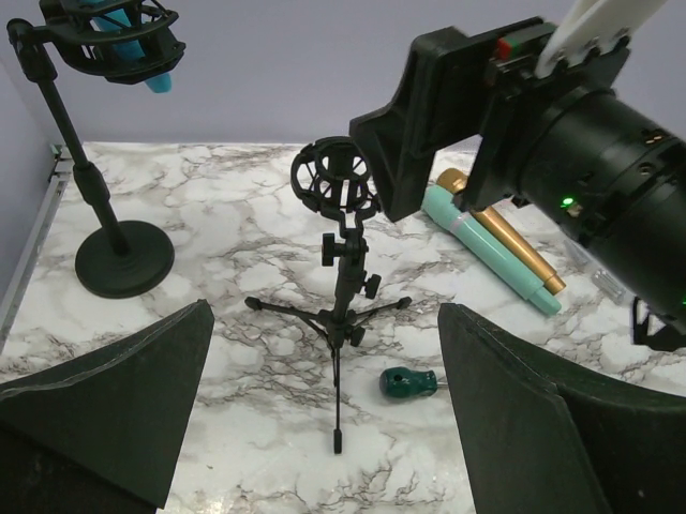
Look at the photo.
1. Is the small green-handled screwdriver @ (399, 382) inside 20 in of the manipulator's finger tips? Answer in JSON.
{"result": true}
2. How far do I need to slide sideways to line up with the small tripod stand @ (327, 197), in inches? Answer in JSON. Use signs: + is left.
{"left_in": 0.4}
3. Please estimate how far the small tripod stand @ (327, 197) lies ahead of the gripper tips along its pointing axis. (in inches) Answer in JSON.
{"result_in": 7.4}
